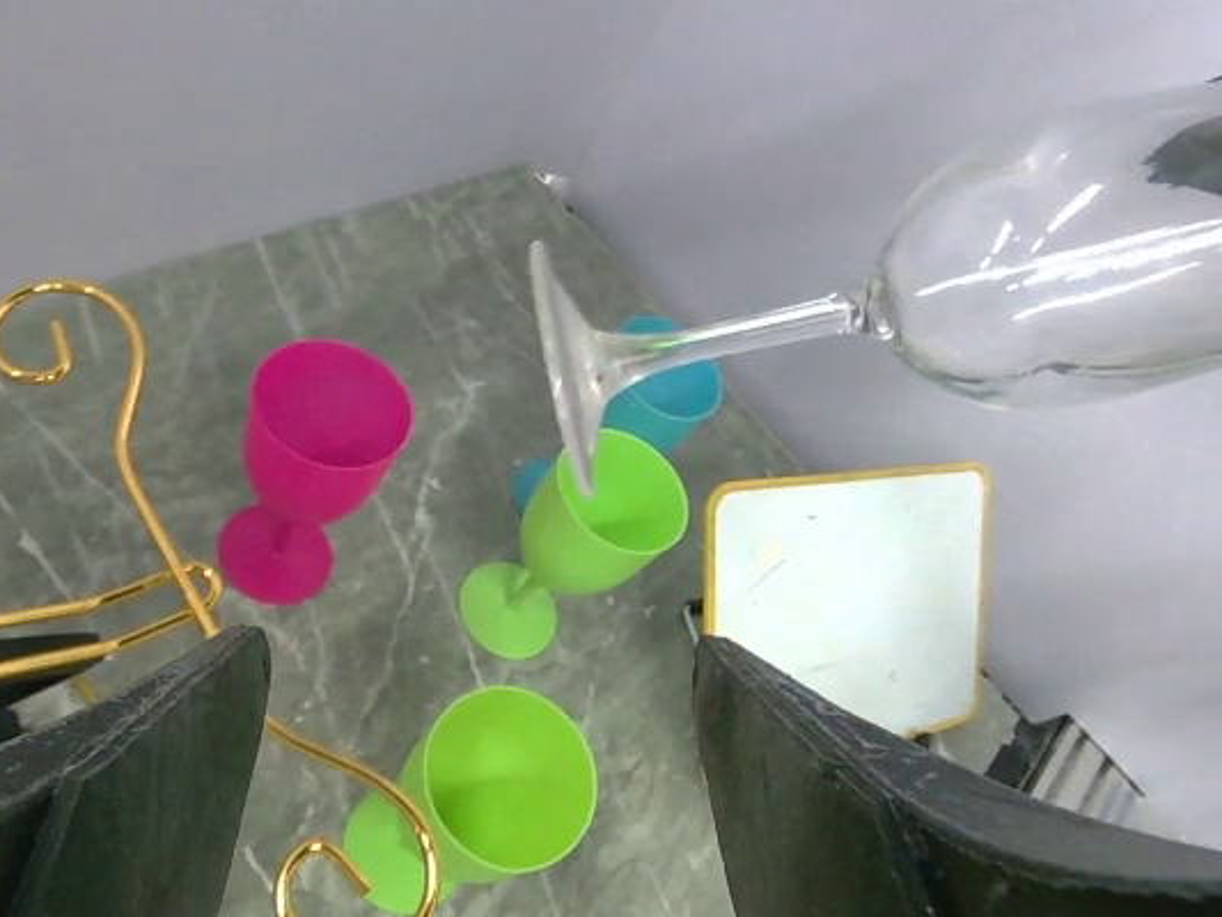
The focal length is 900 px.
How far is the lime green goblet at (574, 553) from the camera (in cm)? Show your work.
Physical size ≈ 6.7 cm
Edge pixels: (531, 501), (604, 590)
Size in the image = √((604 - 531)² + (590 - 501)²) = 115 px
Depth = focal length · physical size / size in the image = 900 · 6.7 / 115 = 52.4 cm
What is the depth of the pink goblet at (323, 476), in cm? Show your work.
Physical size ≈ 7.0 cm
Edge pixels: (245, 460), (377, 488)
Size in the image = √((377 - 245)² + (488 - 460)²) = 135 px
Depth = focal length · physical size / size in the image = 900 · 7.0 / 135 = 46.7 cm
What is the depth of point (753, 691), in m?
0.116
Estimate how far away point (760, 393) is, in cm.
89.1
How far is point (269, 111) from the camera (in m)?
0.617
